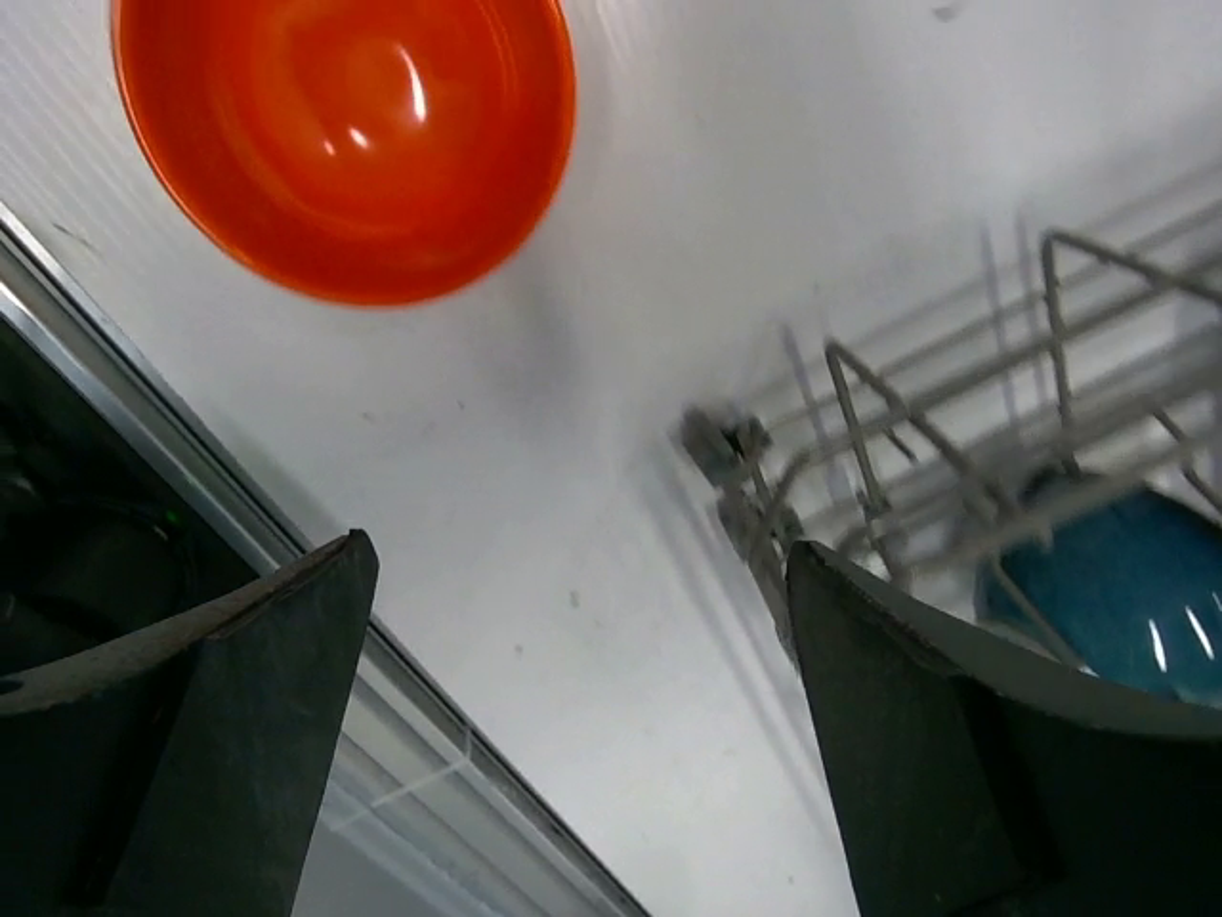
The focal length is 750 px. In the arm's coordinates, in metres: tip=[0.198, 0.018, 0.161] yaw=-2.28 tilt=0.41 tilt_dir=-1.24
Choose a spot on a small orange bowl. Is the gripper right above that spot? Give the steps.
Small orange bowl: at (367, 148)
Where the gripper would land: (508, 302)
Error right in the image ~ -0.041 m
Error up in the image ~ 0.058 m
Image right, in the arm's axes = (cos(yaw), sin(yaw)) = (cos(-2.28), sin(-2.28)) = (-0.651, -0.759)
Image up, in the arm's axes = (-sin(yaw), cos(yaw)) = (0.759, -0.651)
Move = error right * image right + error up * image up = -0.041 * (-0.651, -0.759) + 0.058 * (0.759, -0.651) = (0.071, -0.007) m
Target = tip + move = (0.198, 0.018) + (0.071, -0.007) = (0.269, 0.011) m
Distance to move = sqrt(0.071**2 + (-0.007)**2) = 0.071 m
Lined up (within 0.02 m)? 0.071 >= 0.02, so no
